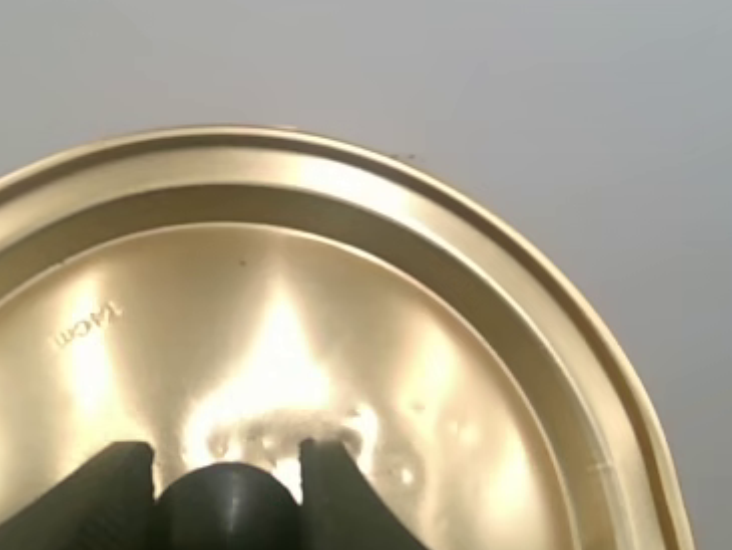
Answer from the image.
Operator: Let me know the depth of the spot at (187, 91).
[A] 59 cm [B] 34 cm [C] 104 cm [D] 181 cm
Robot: B
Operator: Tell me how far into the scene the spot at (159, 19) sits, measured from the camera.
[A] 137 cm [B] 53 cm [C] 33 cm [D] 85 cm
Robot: C
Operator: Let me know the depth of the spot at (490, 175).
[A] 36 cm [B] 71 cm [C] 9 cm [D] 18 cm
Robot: A
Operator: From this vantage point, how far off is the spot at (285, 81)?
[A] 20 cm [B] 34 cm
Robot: B
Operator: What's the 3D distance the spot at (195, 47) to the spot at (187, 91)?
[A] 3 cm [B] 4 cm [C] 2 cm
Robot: C
